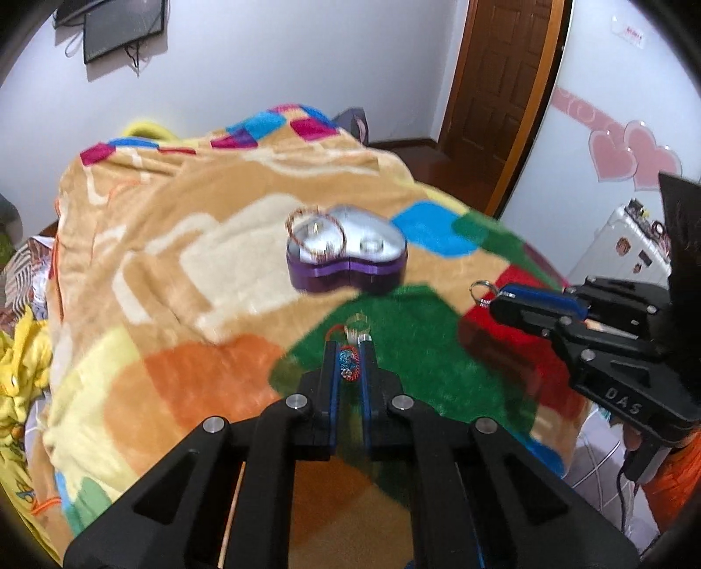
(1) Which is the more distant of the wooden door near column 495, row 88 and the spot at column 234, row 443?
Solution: wooden door near column 495, row 88
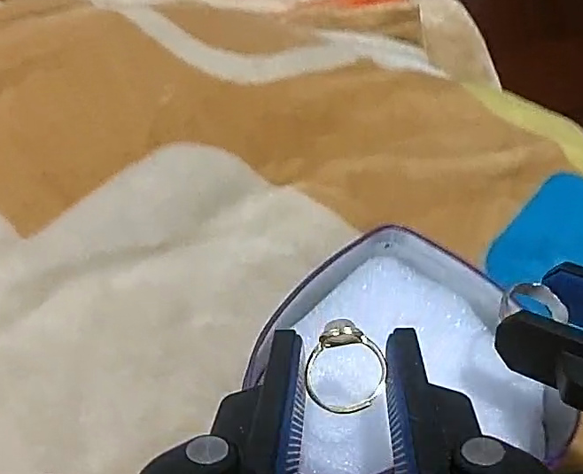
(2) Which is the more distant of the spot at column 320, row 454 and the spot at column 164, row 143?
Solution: spot at column 164, row 143
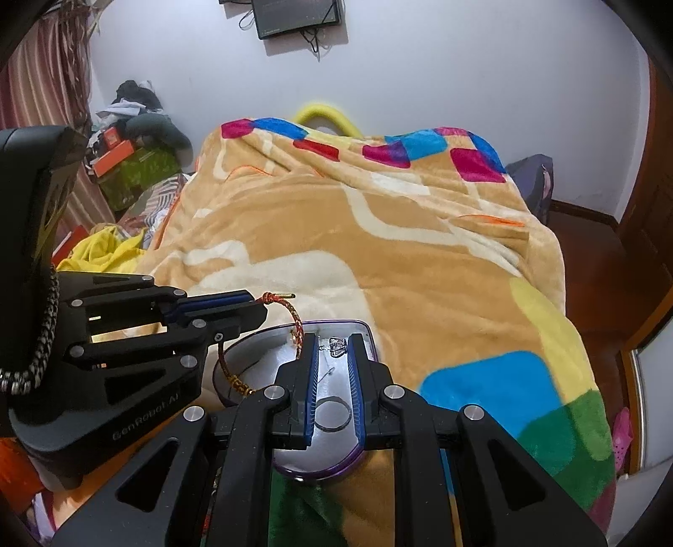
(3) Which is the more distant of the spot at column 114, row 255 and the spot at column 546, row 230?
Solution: spot at column 114, row 255
